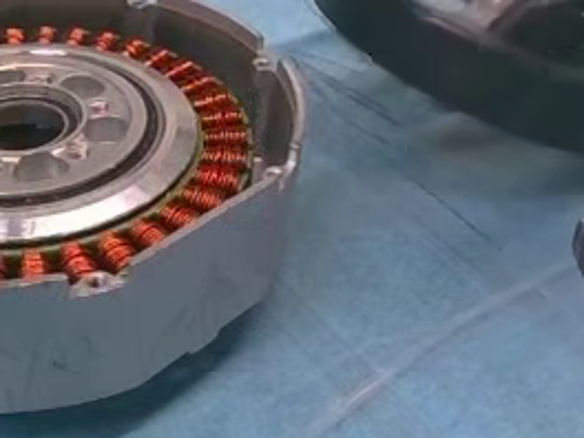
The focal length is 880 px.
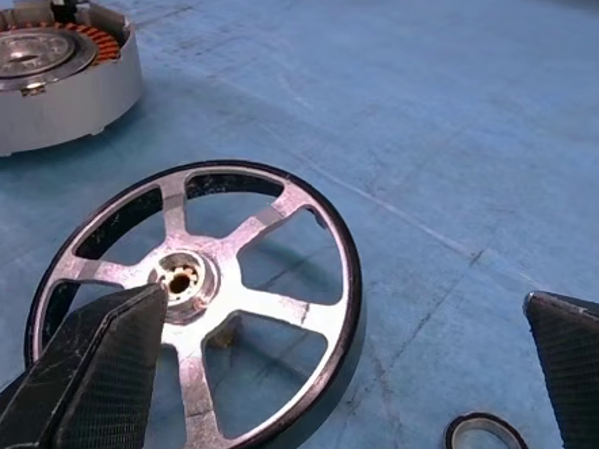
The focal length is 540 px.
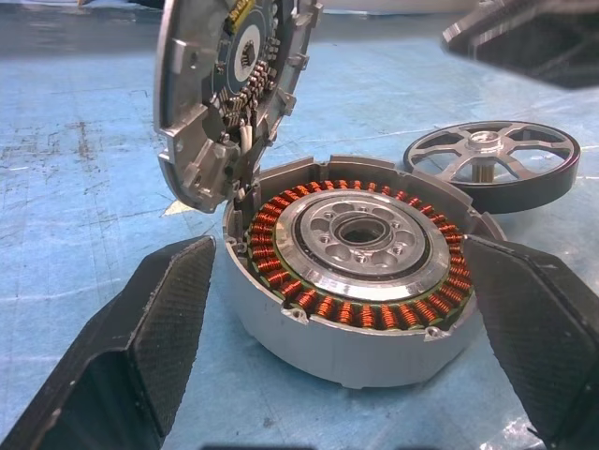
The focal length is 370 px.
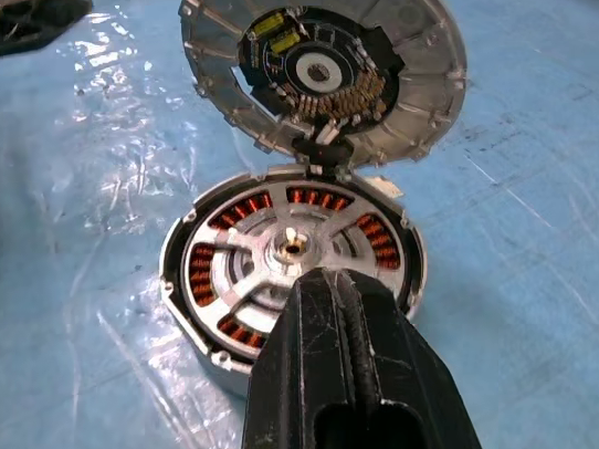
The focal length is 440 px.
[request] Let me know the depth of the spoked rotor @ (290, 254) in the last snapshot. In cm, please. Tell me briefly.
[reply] 15.6 centimetres or so.
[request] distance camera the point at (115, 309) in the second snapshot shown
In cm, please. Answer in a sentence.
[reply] I'd estimate 8.2 centimetres.
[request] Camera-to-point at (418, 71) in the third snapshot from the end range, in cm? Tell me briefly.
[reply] 27.8 centimetres.
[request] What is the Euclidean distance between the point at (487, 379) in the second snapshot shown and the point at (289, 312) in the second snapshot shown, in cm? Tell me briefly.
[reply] Best guess: 6.1 centimetres.
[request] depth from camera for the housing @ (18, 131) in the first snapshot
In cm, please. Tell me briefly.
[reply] 14.8 centimetres.
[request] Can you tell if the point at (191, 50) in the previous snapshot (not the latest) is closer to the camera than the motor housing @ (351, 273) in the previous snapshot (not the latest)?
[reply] Yes
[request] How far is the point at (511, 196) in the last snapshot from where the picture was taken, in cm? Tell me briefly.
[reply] 21.8 centimetres, roughly.
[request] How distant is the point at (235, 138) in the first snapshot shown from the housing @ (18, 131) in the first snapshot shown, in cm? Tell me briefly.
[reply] About 3.8 centimetres apart.
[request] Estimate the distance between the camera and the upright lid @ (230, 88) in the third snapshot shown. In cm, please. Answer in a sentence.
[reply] I'd estimate 10.3 centimetres.
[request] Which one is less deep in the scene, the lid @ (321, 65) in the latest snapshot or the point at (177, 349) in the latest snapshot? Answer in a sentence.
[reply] The lid @ (321, 65) in the latest snapshot is nearer the lens.
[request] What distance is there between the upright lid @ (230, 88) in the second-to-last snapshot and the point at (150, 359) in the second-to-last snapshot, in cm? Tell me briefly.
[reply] Roughly 7.4 centimetres.
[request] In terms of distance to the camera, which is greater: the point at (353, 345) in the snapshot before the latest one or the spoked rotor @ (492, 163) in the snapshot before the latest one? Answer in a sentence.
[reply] The spoked rotor @ (492, 163) in the snapshot before the latest one sits farther back.
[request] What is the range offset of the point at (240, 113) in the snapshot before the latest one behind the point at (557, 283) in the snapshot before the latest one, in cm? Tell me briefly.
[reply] About 4.8 centimetres further away.
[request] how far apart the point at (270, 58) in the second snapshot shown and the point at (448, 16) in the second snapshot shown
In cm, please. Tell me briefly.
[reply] Somewhere around 12.1 centimetres.
